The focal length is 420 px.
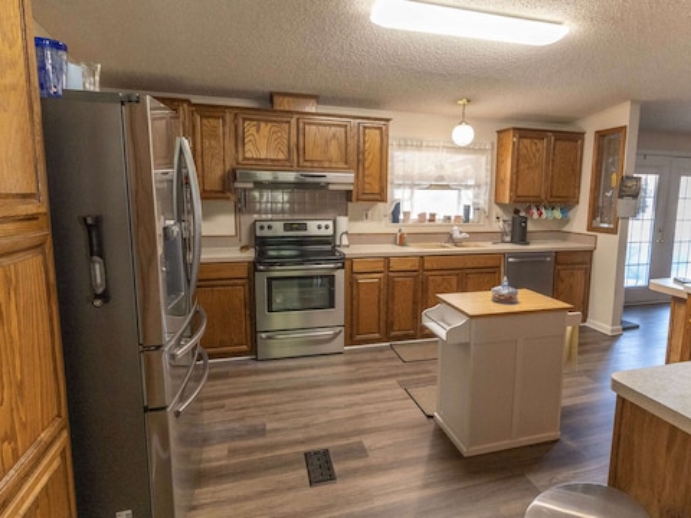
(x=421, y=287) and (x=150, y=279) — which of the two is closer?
(x=150, y=279)

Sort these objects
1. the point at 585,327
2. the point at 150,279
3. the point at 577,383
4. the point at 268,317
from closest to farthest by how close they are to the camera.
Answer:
1. the point at 150,279
2. the point at 577,383
3. the point at 268,317
4. the point at 585,327

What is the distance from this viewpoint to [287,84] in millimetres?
3533

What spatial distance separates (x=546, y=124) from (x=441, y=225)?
70.2 inches

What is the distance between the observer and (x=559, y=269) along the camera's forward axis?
4.41 metres

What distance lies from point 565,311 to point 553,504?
1.44 meters

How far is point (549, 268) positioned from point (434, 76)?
242 cm

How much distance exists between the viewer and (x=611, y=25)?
86.9 inches

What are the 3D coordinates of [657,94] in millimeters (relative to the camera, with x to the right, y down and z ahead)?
(2805, -1483, 3494)

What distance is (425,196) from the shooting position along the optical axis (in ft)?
15.4

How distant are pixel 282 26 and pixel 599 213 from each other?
3.86 m

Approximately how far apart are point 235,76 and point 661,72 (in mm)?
3261

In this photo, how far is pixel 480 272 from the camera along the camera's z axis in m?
4.17

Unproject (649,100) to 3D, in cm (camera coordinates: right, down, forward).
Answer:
(288, -150, 368)

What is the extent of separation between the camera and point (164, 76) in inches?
135

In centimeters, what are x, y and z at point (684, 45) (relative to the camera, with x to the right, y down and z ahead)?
(213, -134, 242)

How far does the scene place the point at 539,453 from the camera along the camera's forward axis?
226 cm

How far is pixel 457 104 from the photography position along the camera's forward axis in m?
4.02

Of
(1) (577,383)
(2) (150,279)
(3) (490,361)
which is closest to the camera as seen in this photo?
(2) (150,279)

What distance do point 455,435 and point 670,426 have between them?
1.47 metres

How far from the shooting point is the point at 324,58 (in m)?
2.92

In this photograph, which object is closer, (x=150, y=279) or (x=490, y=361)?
(x=150, y=279)

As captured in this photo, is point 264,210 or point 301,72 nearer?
point 301,72
